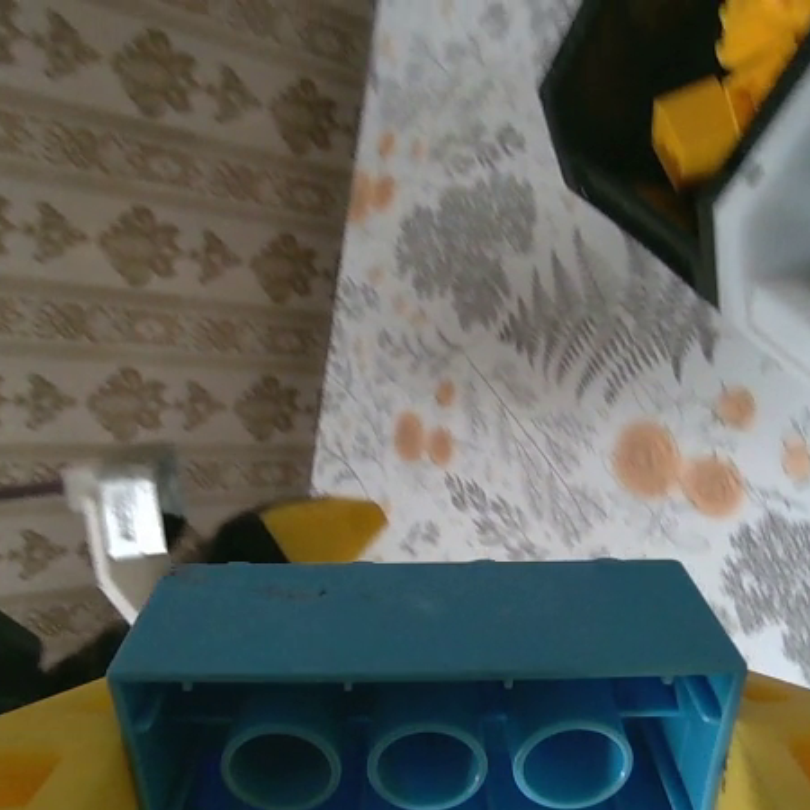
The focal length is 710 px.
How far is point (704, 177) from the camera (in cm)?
32.3
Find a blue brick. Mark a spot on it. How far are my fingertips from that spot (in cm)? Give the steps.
Where the fingertips would meet: pixel (422, 699), depth ~ 9.3 cm
Blue brick: pixel (477, 711), depth ~ 7.6 cm
Forward = object depth - fingertip depth = 7.6 - 9.3 = -1.7 cm
Right of the fingertips ~ 0.6 cm
Down from the fingertips ~ -0.5 cm
Straight-line distance = sqrt(forward**2 + right**2 + down**2) = sqrt((-1.7)**2 + 0.6**2 + (-0.5)**2) = 1.9 cm
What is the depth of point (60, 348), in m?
0.59
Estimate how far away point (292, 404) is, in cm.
73.5
